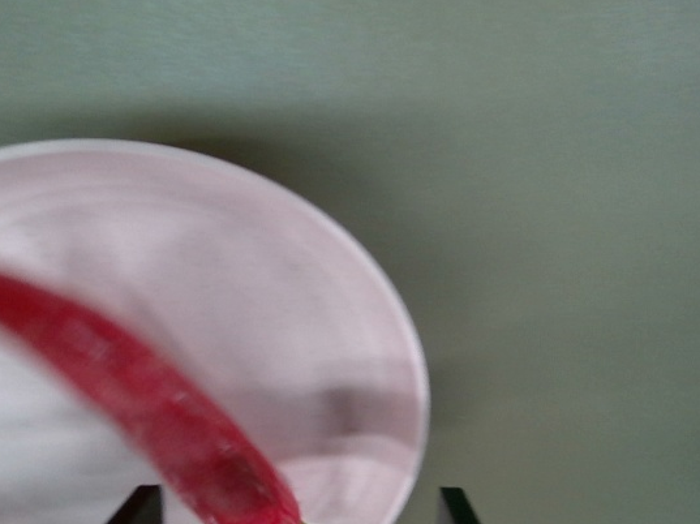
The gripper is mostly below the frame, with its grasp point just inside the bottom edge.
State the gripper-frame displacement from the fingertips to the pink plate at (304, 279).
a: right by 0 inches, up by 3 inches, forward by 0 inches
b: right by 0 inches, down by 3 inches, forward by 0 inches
a
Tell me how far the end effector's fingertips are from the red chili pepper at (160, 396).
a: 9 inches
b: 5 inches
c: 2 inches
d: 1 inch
c
